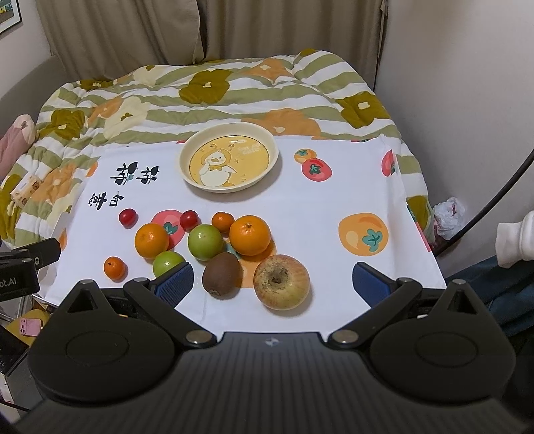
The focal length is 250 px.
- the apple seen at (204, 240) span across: 52 millimetres
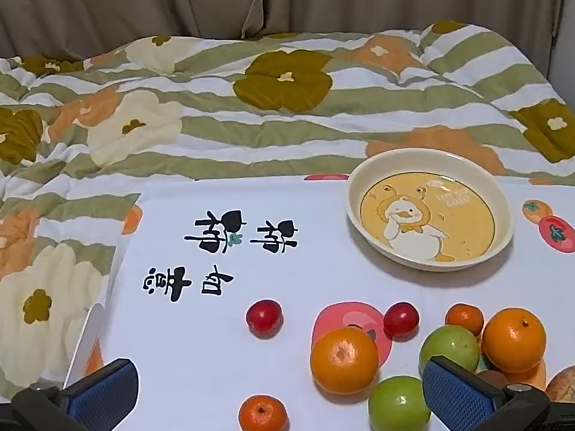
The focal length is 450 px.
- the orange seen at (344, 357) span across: 57 millimetres
